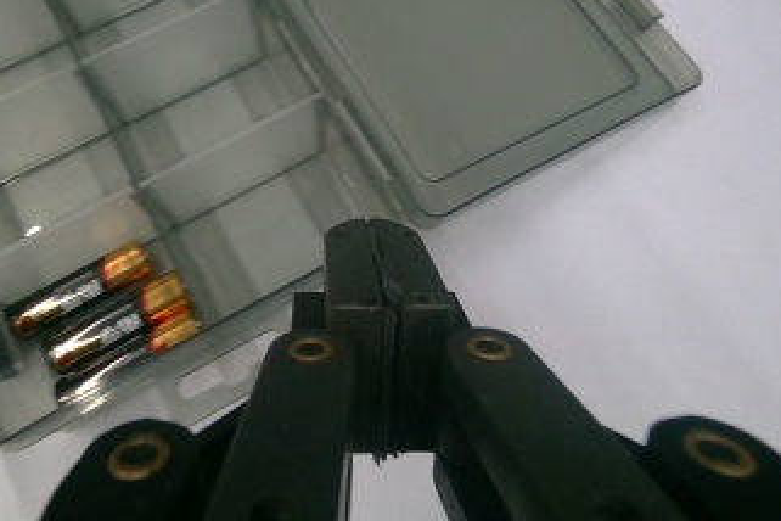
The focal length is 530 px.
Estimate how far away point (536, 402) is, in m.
0.061
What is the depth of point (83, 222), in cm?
15.7
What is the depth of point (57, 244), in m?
0.160
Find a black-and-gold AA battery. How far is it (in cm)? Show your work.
Pixel: (118, 269)
Opposite edges: (10, 325), (144, 256)
Size in pixels = √((144 − 10)² + (325 − 256)²) = 151 px
Physical size ≈ 4.9 cm
Distance from the camera = focal length × physical size / size in pixels = 530 × 4.9 / 151 = 17.2 cm
